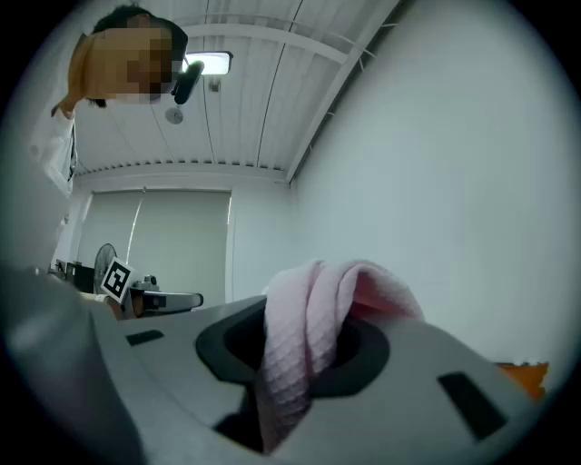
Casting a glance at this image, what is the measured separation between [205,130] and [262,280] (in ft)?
7.272

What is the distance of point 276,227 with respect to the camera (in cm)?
214.4

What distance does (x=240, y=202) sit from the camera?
210.4cm

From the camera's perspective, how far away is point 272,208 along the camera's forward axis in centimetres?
223.4

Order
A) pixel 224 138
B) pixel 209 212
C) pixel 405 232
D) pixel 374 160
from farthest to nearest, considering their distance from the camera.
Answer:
1. pixel 209 212
2. pixel 224 138
3. pixel 374 160
4. pixel 405 232

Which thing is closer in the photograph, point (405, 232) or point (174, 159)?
point (405, 232)

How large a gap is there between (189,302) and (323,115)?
164.8cm

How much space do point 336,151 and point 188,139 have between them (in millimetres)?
2020

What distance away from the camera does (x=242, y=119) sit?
138.8 centimetres

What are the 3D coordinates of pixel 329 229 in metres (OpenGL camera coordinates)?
(0.348, -0.003, -1.241)

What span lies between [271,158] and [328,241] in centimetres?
166.6

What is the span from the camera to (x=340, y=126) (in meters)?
1.092

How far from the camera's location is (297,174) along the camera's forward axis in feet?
7.228

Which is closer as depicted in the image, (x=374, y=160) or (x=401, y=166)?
(x=401, y=166)

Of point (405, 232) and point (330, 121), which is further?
point (330, 121)

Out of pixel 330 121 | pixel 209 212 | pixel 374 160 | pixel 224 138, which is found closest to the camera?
pixel 374 160

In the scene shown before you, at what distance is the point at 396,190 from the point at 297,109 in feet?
4.829

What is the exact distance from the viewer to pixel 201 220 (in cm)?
195.0

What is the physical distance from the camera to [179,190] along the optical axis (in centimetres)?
195.3

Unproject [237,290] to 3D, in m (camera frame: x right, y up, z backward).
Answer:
(-0.742, -0.827, -1.695)

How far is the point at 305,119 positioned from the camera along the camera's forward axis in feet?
4.758

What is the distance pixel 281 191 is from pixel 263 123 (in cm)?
114.0

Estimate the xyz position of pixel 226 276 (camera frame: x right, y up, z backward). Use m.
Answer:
(-0.896, -0.649, -1.714)
